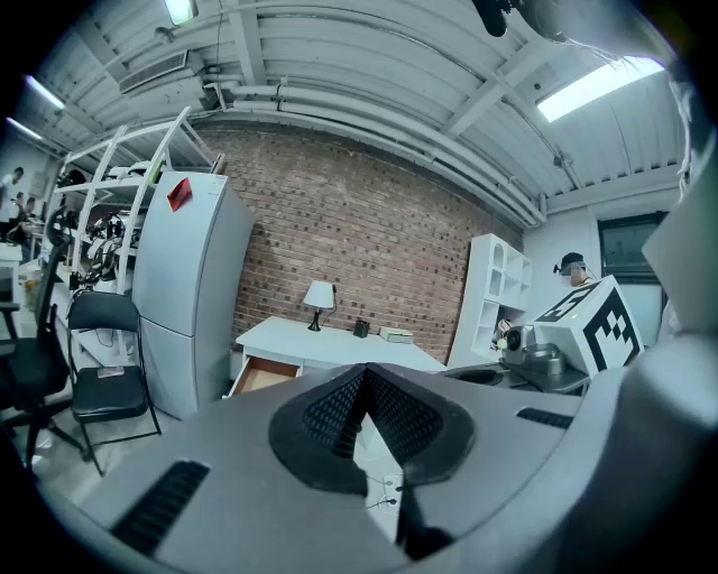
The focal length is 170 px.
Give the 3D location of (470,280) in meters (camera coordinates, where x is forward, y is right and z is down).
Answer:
(1.605, 1.166, -0.032)

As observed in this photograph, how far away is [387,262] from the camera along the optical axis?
4.916ft

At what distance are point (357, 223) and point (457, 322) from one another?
1.490 m

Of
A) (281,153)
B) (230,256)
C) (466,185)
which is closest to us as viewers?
(230,256)

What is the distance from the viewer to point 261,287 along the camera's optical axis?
125.9 centimetres

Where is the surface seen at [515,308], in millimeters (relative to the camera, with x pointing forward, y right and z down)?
(1588, 1847, 298)

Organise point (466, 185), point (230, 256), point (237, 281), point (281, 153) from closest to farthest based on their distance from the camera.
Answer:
point (230, 256)
point (237, 281)
point (281, 153)
point (466, 185)

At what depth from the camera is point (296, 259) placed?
1317mm

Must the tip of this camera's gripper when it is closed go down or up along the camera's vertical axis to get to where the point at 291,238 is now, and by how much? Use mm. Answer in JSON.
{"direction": "up", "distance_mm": 426}

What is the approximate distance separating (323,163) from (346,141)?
35.2 cm

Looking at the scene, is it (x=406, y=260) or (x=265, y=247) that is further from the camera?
(x=406, y=260)

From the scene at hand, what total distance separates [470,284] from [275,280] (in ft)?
6.130

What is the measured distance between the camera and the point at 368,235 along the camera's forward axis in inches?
57.07

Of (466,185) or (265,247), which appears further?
(466,185)

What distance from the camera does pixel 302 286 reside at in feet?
4.380

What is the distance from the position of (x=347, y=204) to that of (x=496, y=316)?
72.85 inches

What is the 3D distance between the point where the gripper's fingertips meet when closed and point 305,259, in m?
1.329

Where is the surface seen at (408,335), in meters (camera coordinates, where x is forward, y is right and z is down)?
(1.361, 0.411, 0.438)

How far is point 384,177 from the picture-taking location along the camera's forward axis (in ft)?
4.808

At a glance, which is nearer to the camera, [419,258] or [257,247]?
[257,247]

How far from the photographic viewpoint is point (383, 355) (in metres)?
1.005

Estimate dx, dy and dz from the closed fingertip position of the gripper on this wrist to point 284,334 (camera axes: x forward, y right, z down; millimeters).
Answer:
(867, -476, 262)

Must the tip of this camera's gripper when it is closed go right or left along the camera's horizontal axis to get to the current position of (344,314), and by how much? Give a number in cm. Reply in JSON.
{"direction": "left", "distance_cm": 13.5}

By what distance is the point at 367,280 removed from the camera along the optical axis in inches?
57.49

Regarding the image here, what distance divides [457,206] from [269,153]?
2.004 meters

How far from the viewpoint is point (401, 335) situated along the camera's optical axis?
133.9cm

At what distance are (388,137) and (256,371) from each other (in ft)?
6.927
